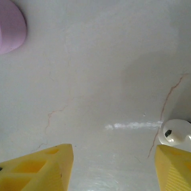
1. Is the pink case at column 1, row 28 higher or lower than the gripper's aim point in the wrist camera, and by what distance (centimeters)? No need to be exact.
7 up
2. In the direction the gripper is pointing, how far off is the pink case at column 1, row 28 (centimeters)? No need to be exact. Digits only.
4
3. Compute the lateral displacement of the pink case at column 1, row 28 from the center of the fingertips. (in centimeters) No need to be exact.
8 left
